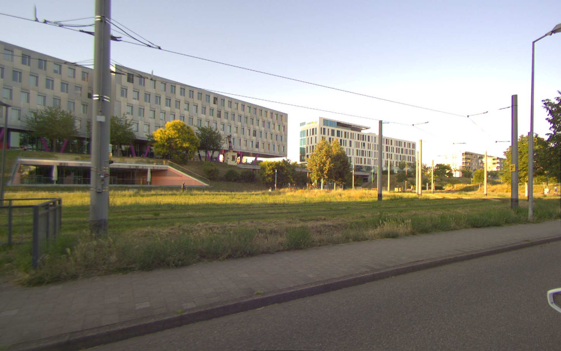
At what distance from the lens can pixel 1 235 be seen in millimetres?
6264

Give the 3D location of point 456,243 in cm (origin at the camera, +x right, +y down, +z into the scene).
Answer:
(423, 153, 699)

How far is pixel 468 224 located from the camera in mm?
9792

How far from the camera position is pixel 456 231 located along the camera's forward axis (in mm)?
8453

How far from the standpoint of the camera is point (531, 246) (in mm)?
7216

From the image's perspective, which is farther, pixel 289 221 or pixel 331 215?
pixel 331 215

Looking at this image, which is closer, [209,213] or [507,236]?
[507,236]

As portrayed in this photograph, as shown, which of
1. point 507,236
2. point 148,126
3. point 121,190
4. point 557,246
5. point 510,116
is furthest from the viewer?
point 148,126

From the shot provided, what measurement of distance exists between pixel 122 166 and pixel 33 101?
82.4 ft

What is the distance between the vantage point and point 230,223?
8.52 meters

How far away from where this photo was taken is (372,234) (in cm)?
759

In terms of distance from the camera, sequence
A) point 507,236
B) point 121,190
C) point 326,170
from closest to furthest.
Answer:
point 507,236 < point 121,190 < point 326,170

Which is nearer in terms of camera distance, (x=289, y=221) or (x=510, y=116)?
(x=289, y=221)

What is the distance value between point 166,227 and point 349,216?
646 centimetres

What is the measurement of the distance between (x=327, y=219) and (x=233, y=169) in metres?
53.7

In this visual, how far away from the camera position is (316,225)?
917cm

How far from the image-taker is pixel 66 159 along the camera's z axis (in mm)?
50084

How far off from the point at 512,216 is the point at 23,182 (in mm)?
54537

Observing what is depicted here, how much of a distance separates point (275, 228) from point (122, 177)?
2334 inches

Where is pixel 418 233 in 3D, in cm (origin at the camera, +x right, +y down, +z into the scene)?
(384, 151, 812)

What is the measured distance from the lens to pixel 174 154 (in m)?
59.9

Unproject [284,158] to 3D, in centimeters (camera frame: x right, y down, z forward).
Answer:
(39, -501, 7967)

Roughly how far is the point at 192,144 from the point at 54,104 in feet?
106
